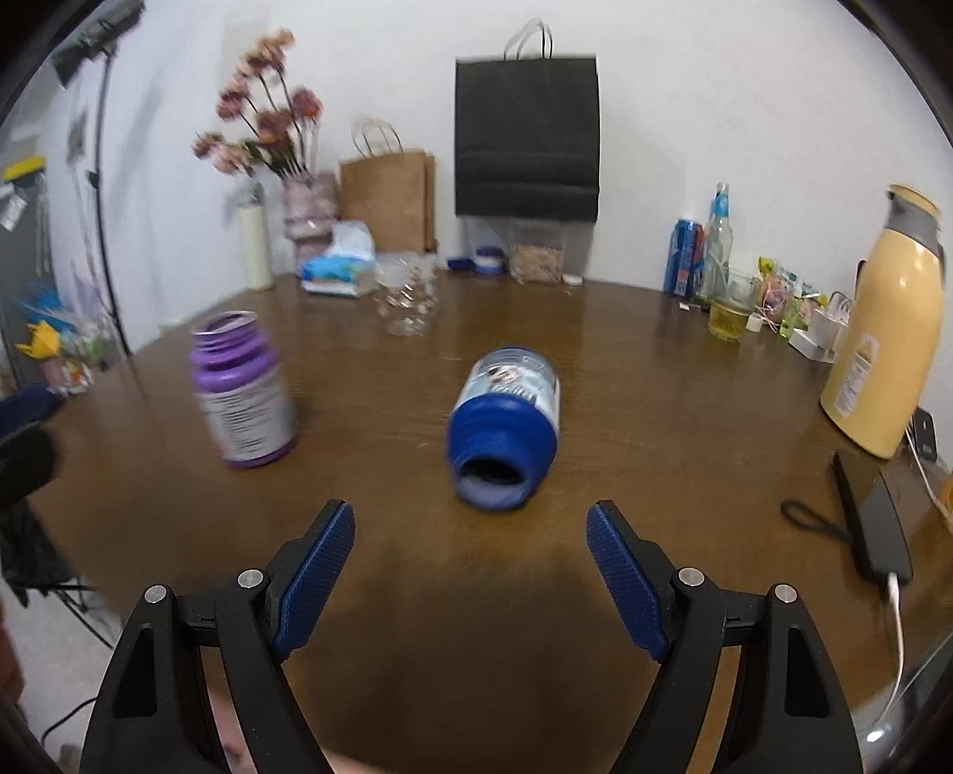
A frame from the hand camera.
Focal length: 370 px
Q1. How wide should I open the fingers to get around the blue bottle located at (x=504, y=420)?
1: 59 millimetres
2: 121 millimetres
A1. 1

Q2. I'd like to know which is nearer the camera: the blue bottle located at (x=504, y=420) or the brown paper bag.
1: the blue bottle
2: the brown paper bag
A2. 1

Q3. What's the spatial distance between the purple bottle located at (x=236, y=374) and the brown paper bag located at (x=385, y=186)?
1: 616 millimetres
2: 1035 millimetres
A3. 1

